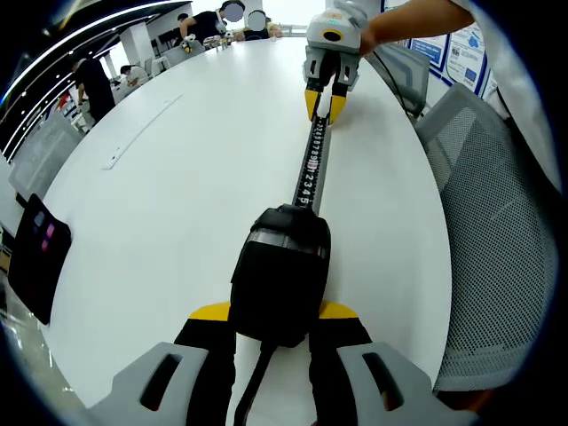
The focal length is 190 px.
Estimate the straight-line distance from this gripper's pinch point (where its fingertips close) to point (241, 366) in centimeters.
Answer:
8.1

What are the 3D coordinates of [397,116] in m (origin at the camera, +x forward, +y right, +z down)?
(0.301, 0.251, -0.210)

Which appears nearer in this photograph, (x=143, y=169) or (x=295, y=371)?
(x=295, y=371)

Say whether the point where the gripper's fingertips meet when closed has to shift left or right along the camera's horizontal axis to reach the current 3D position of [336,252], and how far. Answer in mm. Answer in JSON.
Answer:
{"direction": "right", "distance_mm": 53}

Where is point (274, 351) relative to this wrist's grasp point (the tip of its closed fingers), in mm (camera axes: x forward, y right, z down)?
(12, -7, 56)

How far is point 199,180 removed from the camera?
0.23 meters

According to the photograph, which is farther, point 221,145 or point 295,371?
point 221,145

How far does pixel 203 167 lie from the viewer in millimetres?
242

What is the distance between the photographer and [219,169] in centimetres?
23.7

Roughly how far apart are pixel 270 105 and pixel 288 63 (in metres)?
0.38

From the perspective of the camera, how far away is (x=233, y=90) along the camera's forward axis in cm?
38.2

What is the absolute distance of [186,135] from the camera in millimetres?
291

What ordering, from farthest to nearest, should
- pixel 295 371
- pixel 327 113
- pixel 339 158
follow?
pixel 327 113 > pixel 339 158 > pixel 295 371

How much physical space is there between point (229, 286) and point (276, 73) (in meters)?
0.56

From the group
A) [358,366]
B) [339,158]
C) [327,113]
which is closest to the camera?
[358,366]

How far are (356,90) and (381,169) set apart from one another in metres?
0.30

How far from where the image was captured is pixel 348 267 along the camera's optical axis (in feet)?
0.55

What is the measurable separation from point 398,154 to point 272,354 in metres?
0.31

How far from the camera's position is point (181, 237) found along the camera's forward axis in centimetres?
19.0

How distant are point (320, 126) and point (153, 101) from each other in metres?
0.58

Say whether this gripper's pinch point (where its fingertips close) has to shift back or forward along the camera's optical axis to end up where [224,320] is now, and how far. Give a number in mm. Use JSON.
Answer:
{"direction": "back", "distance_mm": 30}

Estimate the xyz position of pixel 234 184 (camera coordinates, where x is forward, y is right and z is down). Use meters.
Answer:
(0.223, -0.054, -0.038)

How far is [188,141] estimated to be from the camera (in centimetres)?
27.9

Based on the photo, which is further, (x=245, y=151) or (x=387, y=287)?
(x=245, y=151)

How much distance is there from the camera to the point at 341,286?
0.16 m

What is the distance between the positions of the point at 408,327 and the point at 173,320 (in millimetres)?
236

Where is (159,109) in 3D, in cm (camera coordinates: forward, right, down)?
(38.8, -33.9, -29.9)
